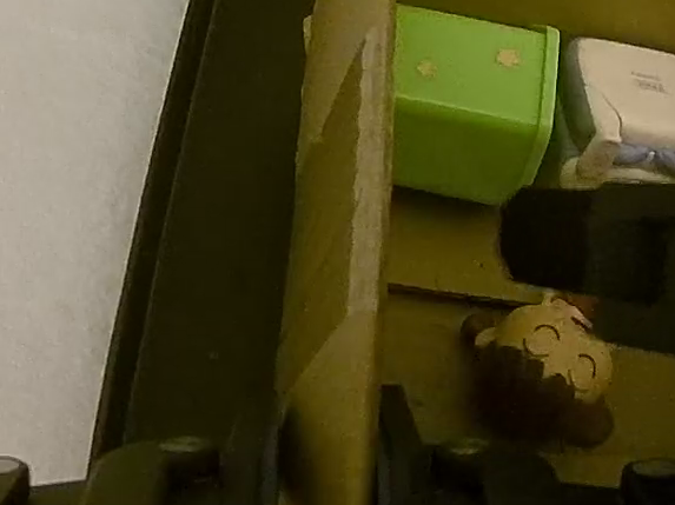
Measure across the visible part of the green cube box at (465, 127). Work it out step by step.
Physical size ≈ 4.8 cm
Endpoints: (454, 196), (482, 22)
Apparent size = sqrt((482 - 454)^2 + (196 - 22)^2) = 176 px
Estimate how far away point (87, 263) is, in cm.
23.6
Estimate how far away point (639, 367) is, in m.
0.239
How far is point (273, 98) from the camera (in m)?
0.275
